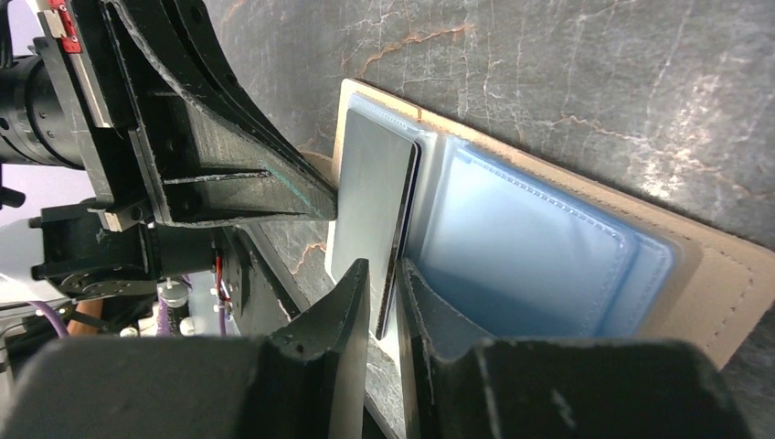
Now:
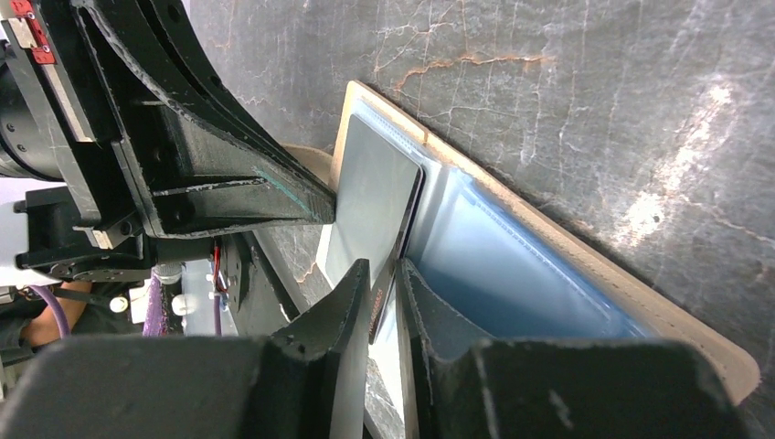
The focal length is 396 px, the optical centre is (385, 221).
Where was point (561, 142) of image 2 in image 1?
[485, 93]
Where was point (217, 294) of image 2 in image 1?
[221, 307]
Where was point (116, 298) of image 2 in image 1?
[126, 328]
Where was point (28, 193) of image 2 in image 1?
[44, 210]
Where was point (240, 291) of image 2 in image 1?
[242, 296]
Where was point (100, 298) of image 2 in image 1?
[111, 327]
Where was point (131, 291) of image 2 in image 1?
[140, 322]
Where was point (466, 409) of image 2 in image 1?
on the gripper
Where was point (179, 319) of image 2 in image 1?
hidden
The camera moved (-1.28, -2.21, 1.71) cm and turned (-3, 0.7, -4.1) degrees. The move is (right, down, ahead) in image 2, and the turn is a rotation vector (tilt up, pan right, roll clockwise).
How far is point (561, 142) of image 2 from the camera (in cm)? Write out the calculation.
Match in image 1: (485, 93)
Lens distortion: small
With the camera's turn undone = (485, 93) rotated by (3, -0.7, 4.1) degrees = (491, 78)
Disparity in x = 491 − 561 = -70 px
Pixels from centre = 491 − 385 = 106 px
Depth = (focal length × move right − pixels from centre × move ahead) ÷ disparity = (396 × (-1.28) − 106 × 1.71) ÷ (-70) = (-506.88 − 181.26) ÷ (-70) = -688.14 ÷ (-70) = 9.8 cm
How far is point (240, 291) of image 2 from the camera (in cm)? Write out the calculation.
Match in image 1: (242, 296)
Lens distortion: small
With the camera's turn undone = (242, 296) rotated by (3, -0.7, 4.1) degrees = (233, 265)
Disparity in y = 265 − 291 = -26 px
Pixels from centre = 265 − 221 = 44 px
Depth = (focal length × move down − pixels from centre × move ahead) ÷ disparity = (396 × (-2.21) − 44 × 1.71) ÷ (-26) = (-875.16 − 75.24) ÷ (-26) = -950.4 ÷ (-26) = 36.6 cm
